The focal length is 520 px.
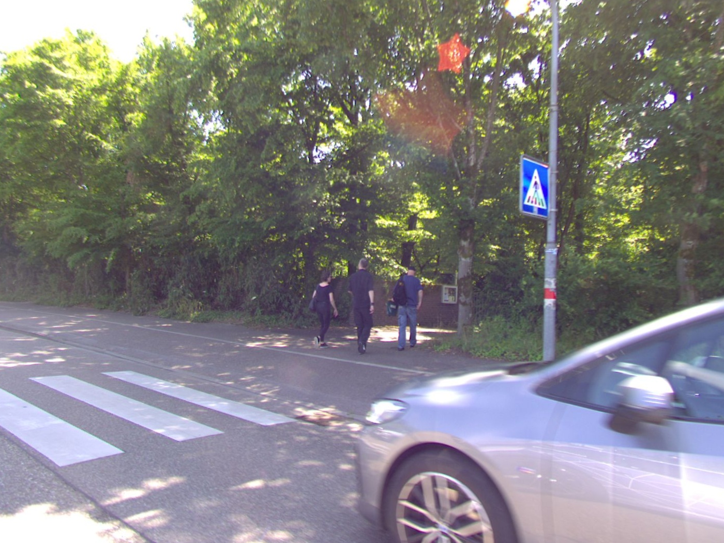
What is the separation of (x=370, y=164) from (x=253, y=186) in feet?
16.0

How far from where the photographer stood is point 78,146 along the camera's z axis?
21.1m

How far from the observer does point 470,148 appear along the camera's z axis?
11.3m

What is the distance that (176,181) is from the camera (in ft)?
63.9

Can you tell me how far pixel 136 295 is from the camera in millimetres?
19924

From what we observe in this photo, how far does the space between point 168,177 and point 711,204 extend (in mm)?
16472

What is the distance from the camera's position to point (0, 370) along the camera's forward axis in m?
7.91

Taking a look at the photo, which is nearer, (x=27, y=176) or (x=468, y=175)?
(x=468, y=175)

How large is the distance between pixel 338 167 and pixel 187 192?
4889mm

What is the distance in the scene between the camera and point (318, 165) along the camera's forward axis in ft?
45.9

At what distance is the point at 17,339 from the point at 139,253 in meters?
7.22

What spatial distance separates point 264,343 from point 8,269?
2492cm

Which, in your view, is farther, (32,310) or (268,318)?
(32,310)

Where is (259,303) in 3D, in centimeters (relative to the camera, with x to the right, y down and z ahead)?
(-314, 95, 1575)

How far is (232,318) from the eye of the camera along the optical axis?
629 inches

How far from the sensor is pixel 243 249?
15.6 meters

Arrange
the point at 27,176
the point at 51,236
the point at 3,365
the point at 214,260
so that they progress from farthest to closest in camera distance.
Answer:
the point at 27,176, the point at 51,236, the point at 214,260, the point at 3,365

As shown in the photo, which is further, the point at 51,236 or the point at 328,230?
the point at 51,236

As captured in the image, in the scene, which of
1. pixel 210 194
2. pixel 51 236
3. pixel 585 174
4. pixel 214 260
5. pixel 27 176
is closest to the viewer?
pixel 210 194

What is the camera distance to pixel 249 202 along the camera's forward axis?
54.8 ft

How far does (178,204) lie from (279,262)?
5.86 metres

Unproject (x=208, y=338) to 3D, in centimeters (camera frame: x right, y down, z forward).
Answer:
(-380, 162, 1275)

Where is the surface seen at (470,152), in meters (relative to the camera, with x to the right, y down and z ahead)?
(2.39, -2.53, 11.33)
